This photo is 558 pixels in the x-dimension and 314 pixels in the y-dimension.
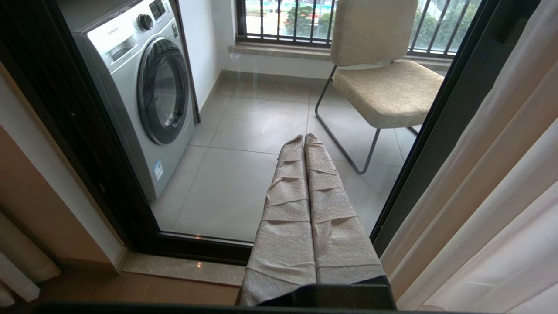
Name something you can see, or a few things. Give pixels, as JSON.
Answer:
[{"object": "stone threshold", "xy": [182, 268]}]

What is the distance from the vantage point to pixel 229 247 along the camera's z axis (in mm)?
1127

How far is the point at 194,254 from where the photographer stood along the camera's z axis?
1.16 m

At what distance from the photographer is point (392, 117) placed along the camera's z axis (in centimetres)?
127.7

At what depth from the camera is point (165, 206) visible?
1.34 meters

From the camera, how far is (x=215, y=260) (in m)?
1.15

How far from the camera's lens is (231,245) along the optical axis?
1123 millimetres

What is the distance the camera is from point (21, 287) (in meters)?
0.93
